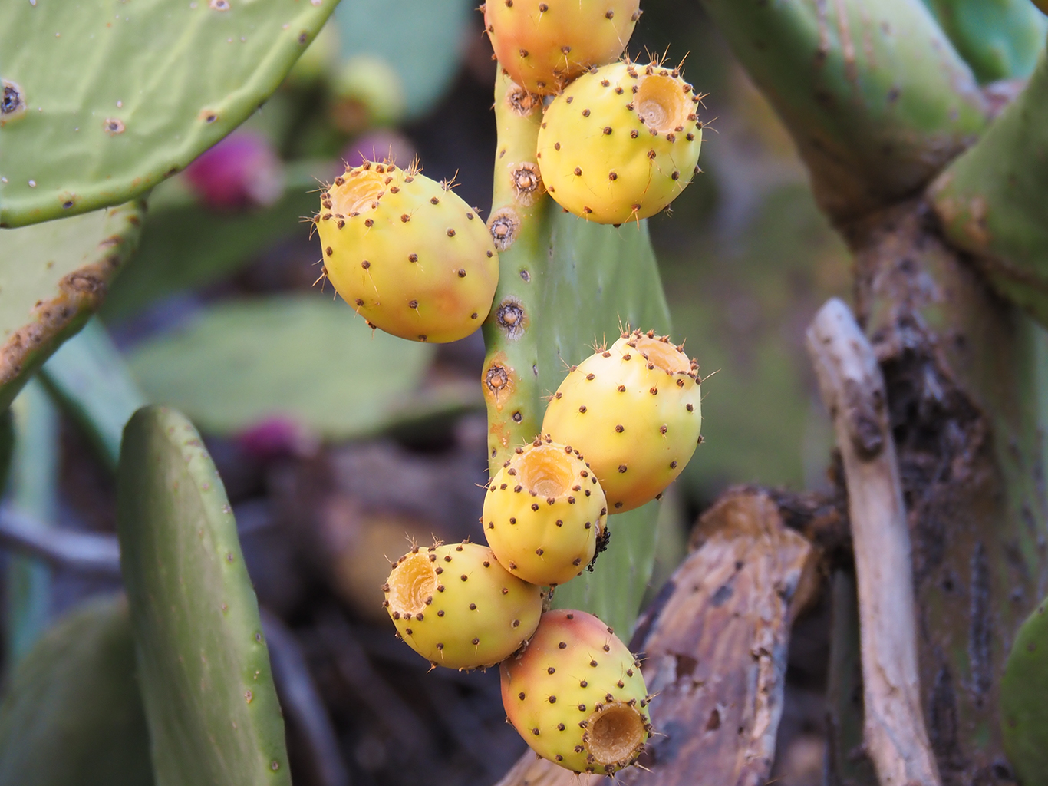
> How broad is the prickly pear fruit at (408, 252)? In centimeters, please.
about 4.9 centimeters
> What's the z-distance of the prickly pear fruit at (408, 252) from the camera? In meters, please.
about 0.407 meters
